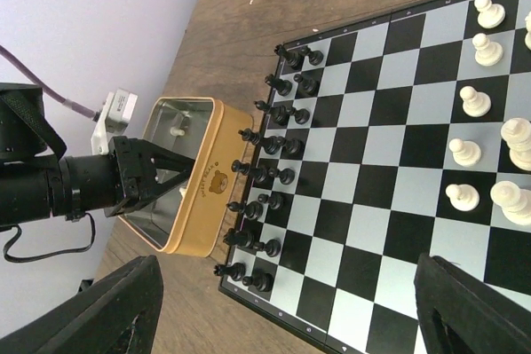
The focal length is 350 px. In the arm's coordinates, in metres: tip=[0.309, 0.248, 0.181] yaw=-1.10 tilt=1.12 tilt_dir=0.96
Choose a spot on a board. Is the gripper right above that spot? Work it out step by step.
Board: pixel (400, 161)
Spot straight below the gripper: (473, 304)
Offset right in the picture ~ -0.028 m
Offset up in the picture ~ 0.096 m
Picture right, in the arm's axes = (cos(yaw), sin(yaw)) = (cos(-1.10), sin(-1.10)) = (0.454, -0.891)
Picture up, in the arm's axes = (-sin(yaw), cos(yaw)) = (0.891, 0.454)
Move = offset right * picture right + offset up * picture up = -0.028 * (0.454, -0.891) + 0.096 * (0.891, 0.454) = (0.073, 0.069) m
Goal = tip + move = (0.309, 0.248) + (0.073, 0.069) = (0.382, 0.317) m
Distance to move = sqrt(0.073**2 + 0.069**2) = 0.100 m
Lined up (within 0.02 m)? 0.100 >= 0.02, so no
